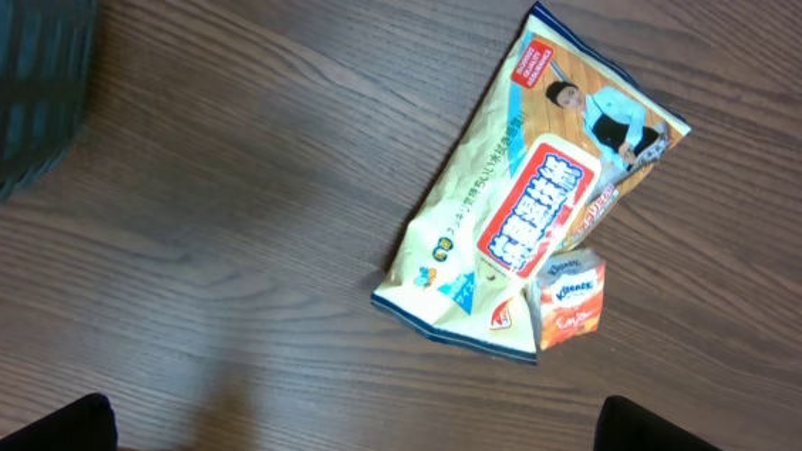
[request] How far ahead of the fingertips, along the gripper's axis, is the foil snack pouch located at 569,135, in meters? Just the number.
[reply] 0.256
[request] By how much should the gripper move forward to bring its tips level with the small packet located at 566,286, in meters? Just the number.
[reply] 0.228
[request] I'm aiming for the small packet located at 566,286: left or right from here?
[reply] right
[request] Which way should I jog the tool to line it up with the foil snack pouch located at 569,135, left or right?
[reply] right
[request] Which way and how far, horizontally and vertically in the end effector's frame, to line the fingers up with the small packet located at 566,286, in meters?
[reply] right: 0.161, down: 0.098
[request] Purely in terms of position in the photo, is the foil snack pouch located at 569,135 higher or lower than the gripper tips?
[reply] higher
